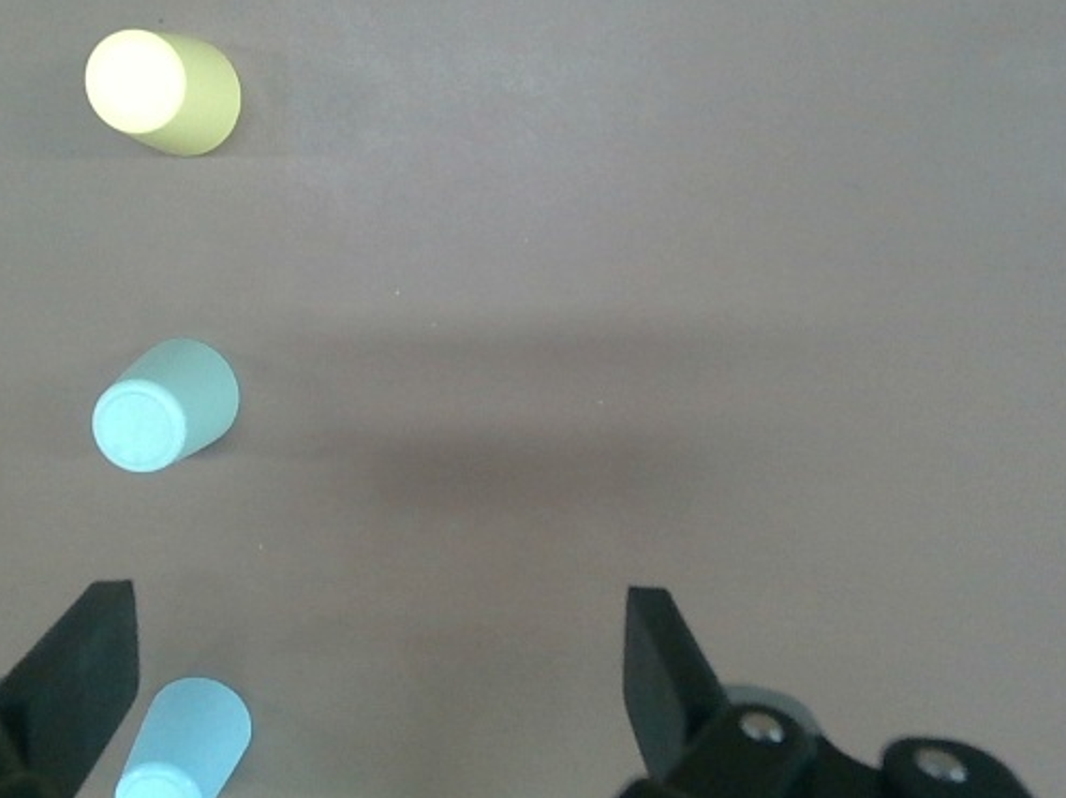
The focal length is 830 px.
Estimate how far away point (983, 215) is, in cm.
53.1
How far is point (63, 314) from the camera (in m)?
0.560
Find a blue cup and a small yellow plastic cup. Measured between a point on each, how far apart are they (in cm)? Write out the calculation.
Blue cup: pixel (170, 406), depth ≈ 48.0 cm
Small yellow plastic cup: pixel (161, 86), depth ≈ 44.1 cm
Gap across the image ≈ 17.5 cm
Depth gap = 48.0 - 44.1 = 3.9 cm
Straight-line distance = √(gap across the image² + depth gap²) = √(17.5² + 3.9²) = 17.9 cm
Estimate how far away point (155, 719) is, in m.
0.545
